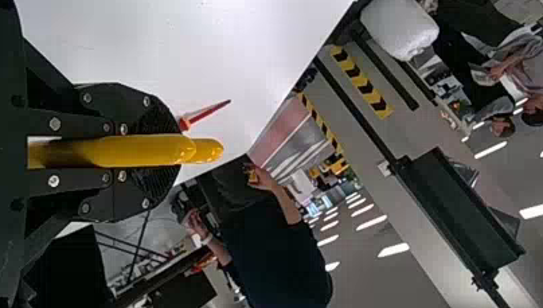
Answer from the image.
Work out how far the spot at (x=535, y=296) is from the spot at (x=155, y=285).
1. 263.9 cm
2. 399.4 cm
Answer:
1. 263.9 cm
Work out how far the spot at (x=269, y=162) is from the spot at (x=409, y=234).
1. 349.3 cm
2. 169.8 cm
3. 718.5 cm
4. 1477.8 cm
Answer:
1. 349.3 cm
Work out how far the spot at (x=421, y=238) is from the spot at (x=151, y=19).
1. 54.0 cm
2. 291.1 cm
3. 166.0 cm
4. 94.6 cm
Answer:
2. 291.1 cm
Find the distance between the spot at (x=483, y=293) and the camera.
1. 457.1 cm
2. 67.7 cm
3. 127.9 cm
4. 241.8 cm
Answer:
4. 241.8 cm
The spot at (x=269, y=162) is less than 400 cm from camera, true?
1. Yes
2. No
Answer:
2. No
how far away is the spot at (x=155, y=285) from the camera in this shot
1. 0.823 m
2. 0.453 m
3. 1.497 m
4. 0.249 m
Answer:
3. 1.497 m
